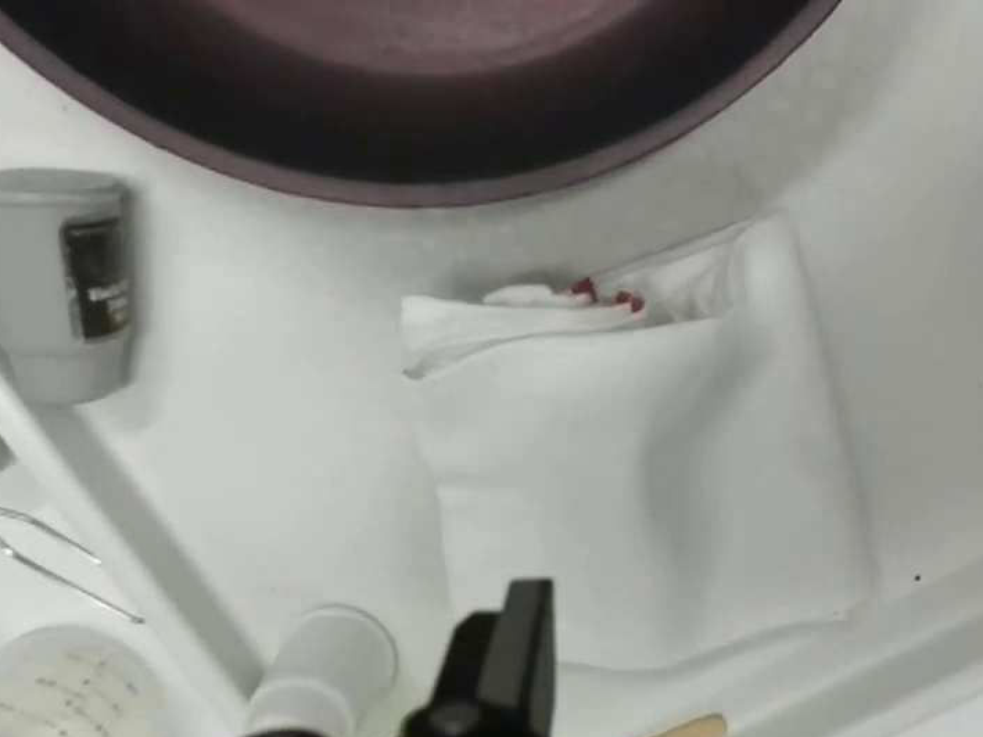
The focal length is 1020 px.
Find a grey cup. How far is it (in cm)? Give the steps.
Location: (50, 284)
Opposite edges: (44, 168), (44, 402)
Size in the image = 402 − 168 = 234 px
Actual size ≈ 7.4 cm
Depth = focal length × actual size ÷ size in the image = 1020 × 7.4 ÷ 234 = 32.3 cm
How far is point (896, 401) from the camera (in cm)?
37.7
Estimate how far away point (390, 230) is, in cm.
34.9
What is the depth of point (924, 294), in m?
0.36
